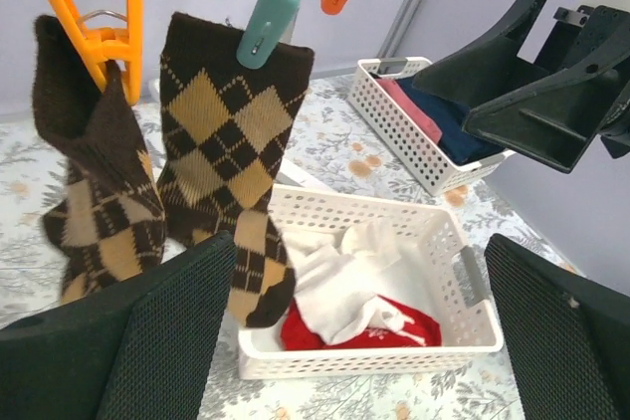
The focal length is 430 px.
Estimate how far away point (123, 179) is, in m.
0.166
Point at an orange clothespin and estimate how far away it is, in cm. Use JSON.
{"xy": [104, 44], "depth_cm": 15.0}
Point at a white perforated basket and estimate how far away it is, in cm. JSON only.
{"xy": [323, 211], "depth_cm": 55.8}
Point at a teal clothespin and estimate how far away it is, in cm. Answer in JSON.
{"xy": [277, 6], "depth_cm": 18.8}
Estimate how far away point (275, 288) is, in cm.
37.4
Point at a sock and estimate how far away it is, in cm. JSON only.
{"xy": [230, 104], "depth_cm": 23.6}
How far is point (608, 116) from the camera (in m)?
0.263
